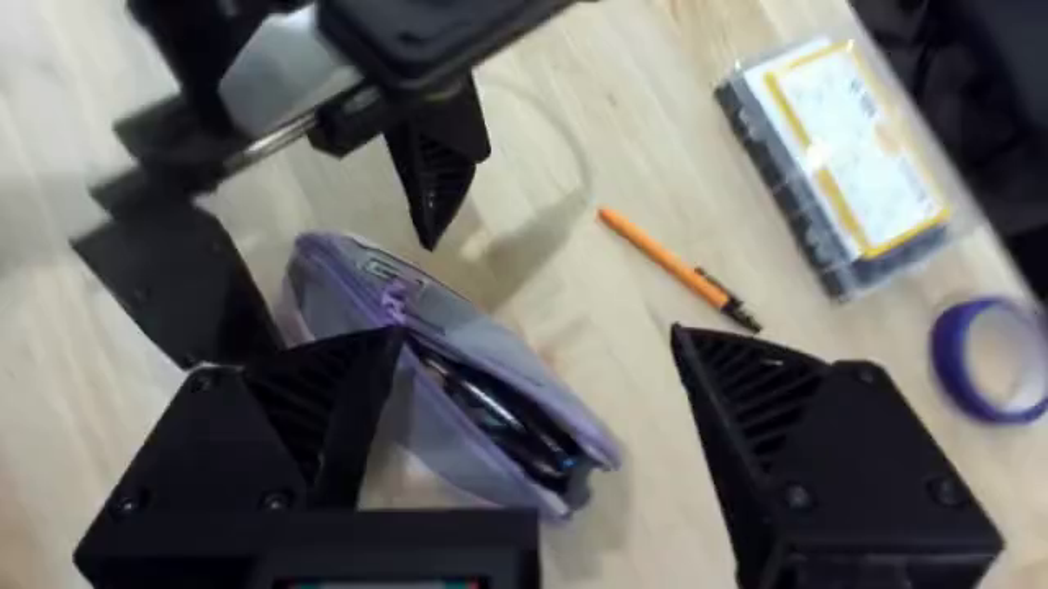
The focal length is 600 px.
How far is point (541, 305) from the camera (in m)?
0.413
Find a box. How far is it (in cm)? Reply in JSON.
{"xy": [835, 149], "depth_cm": 45.0}
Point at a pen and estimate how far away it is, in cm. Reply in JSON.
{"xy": [672, 264], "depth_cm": 43.4}
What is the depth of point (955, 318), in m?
0.464
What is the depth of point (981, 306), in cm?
46.2
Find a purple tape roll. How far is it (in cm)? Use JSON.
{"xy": [991, 350], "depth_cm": 46.6}
